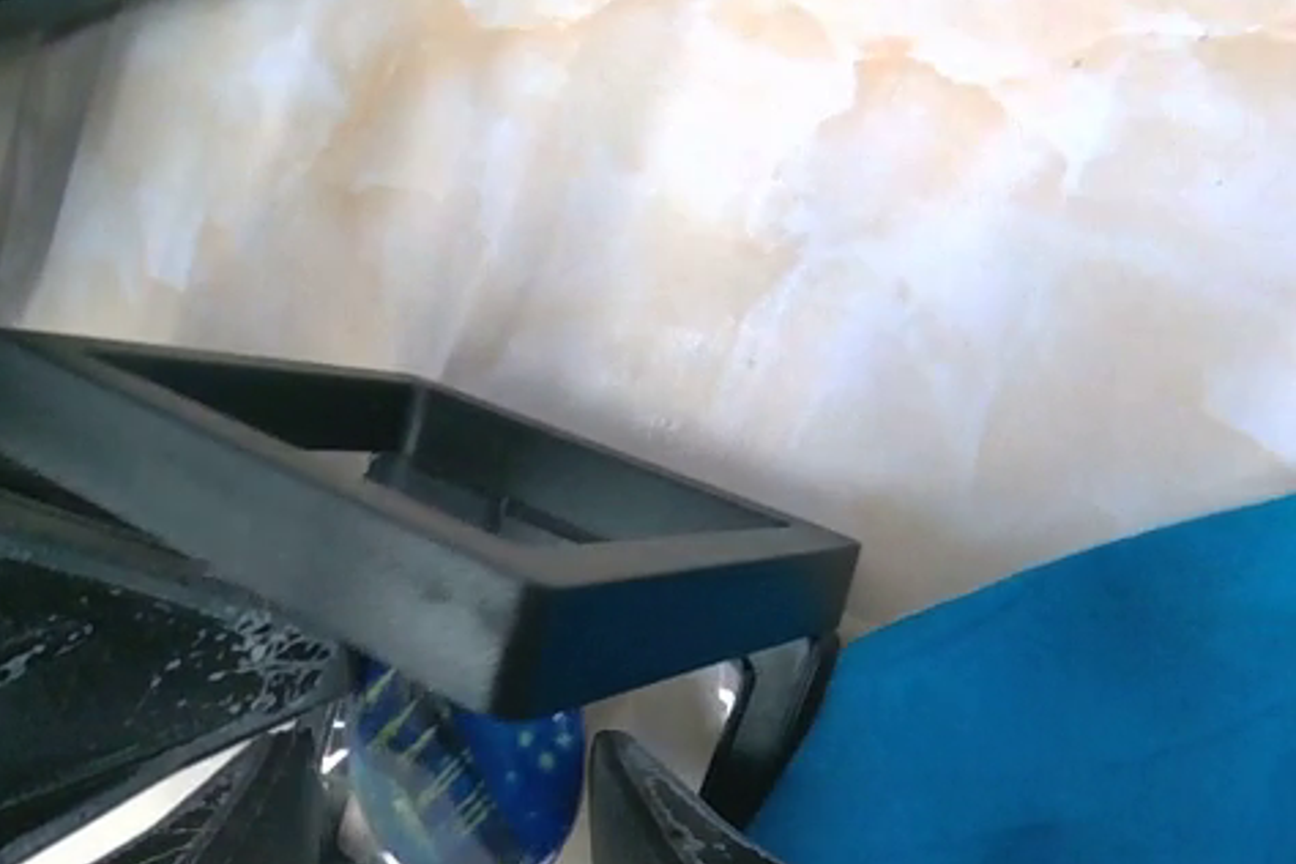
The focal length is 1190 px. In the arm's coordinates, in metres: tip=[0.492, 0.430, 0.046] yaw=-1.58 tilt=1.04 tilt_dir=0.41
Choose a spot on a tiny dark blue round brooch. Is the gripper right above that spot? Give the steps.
Tiny dark blue round brooch: at (466, 772)
Where the gripper would land: (451, 752)
Error right in the image ≈ 0.002 m
Error up in the image ≈ -0.002 m
Image right, in the arm's axes = (cos(yaw), sin(yaw)) = (cos(-1.58), sin(-1.58)) = (-0.009, -1.000)
Image up, in the arm's axes = (-sin(yaw), cos(yaw)) = (1.000, -0.009)
Move = error right × image right + error up × image up = 0.002 × (-0.009, -1.000) + (-0.002) × (1.000, -0.009) = (-0.002, -0.002) m
Target = tip + move = (0.492, 0.430) + (-0.002, -0.002) = (0.490, 0.428) m
Length of the move = √((-0.002)² + (-0.002)²) = 0.003 m
Lined up (within 0.02 m)? 0.003 < 0.02, so yes
